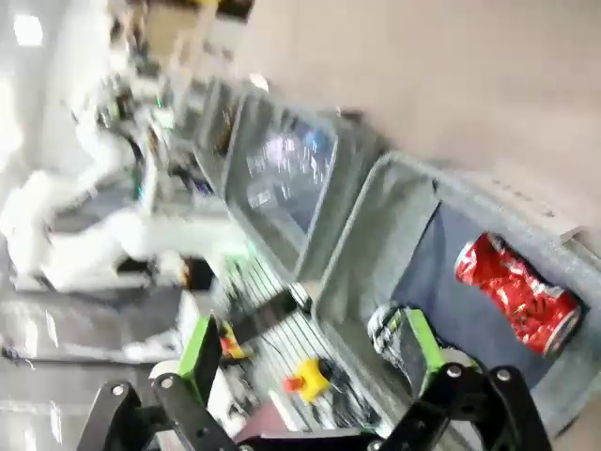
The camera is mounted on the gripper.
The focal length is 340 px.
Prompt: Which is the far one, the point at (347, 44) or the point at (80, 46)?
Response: The point at (80, 46)

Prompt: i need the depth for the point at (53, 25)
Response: About 118.6 in

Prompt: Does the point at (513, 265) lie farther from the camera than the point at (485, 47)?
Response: No

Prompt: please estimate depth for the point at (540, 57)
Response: About 10.0 in

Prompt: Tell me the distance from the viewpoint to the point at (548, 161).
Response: About 10.1 in

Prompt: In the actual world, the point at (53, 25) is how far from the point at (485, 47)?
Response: About 198.8 in

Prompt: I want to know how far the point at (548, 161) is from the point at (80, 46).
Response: About 202.4 in

